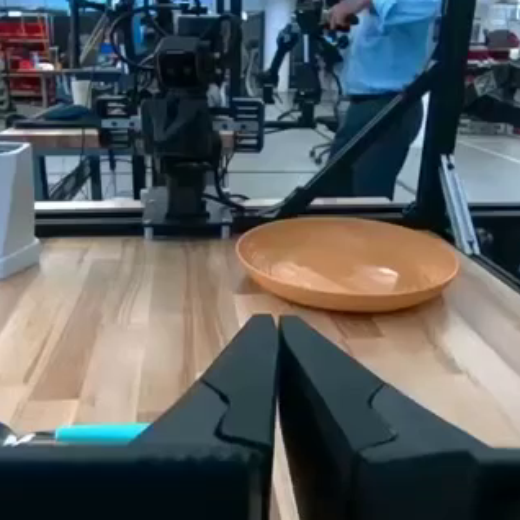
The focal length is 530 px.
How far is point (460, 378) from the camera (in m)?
0.439
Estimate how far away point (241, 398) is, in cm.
6.9
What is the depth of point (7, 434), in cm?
35.6
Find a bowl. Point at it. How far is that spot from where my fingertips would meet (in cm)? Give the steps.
Where the fingertips would meet: pixel (285, 342), depth ≈ 11.0 cm
Bowl: pixel (350, 264), depth ≈ 67.8 cm
Ahead = object depth − fingertip depth = 67.8 − 11.0 = 56.8 cm
Right of the fingertips ≈ 13.6 cm
Down from the fingertips ≈ -0.1 cm
Distance = √(ahead² + right² + down²) = √(56.8² + 13.6² + (-0.1)²) = 58.4 cm
